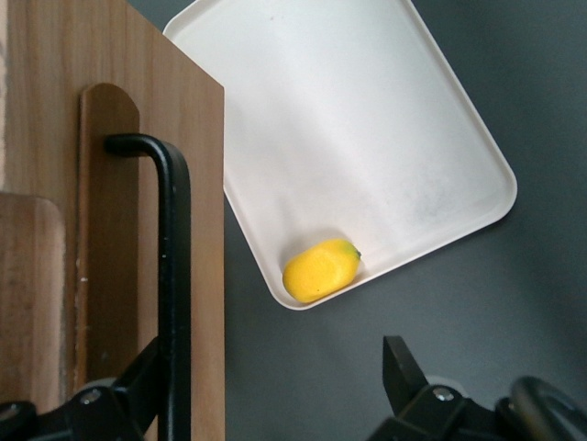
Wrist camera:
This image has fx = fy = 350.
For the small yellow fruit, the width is 5 centimeters.
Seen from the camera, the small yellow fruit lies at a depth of 34 centimeters.
